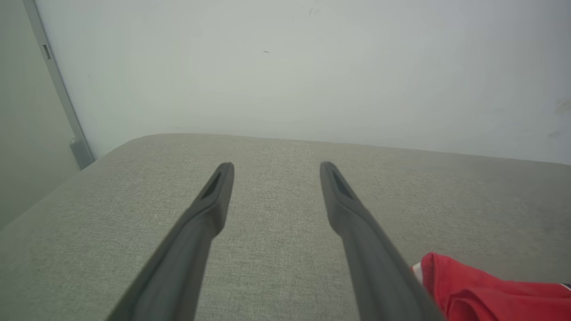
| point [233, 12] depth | 52.2 cm |
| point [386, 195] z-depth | 31.3 cm |
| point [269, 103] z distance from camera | 61.8 cm |
